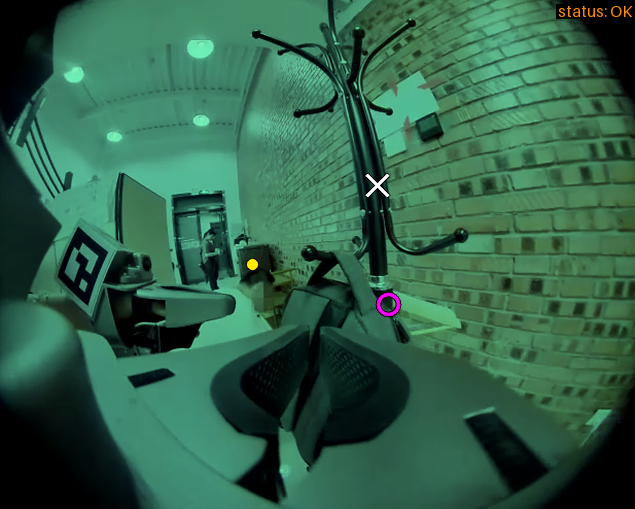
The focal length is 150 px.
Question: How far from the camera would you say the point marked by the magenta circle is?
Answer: ~10.1 in

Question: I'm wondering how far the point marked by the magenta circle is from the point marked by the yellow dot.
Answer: ~79.8 in

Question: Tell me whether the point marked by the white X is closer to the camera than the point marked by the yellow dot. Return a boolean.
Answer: true

